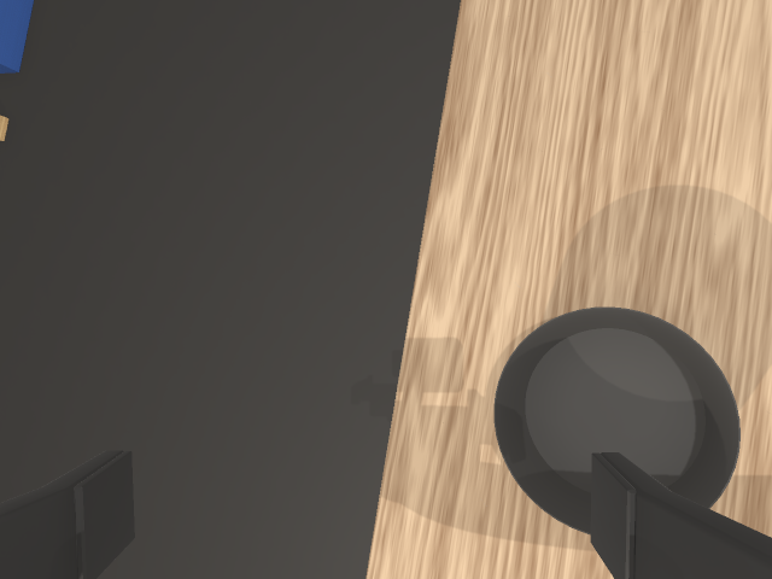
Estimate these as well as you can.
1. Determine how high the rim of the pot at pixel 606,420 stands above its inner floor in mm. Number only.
66
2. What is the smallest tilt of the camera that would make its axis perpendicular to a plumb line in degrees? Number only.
65
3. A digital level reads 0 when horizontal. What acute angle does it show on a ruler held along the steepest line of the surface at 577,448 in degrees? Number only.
0
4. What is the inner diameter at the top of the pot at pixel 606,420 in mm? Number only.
155
